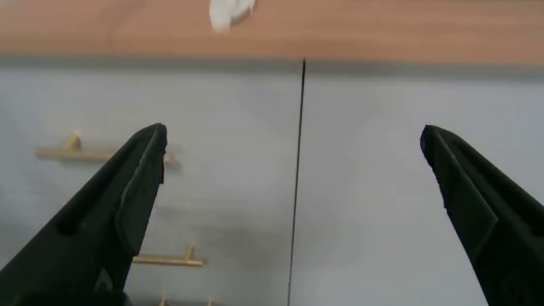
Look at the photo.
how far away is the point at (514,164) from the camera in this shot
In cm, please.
41.0 cm.
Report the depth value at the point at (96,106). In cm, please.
35.2 cm.
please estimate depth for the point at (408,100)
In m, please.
0.336 m.
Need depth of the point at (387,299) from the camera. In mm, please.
621 mm.
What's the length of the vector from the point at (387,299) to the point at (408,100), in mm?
432 mm.
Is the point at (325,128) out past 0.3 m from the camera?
Yes.
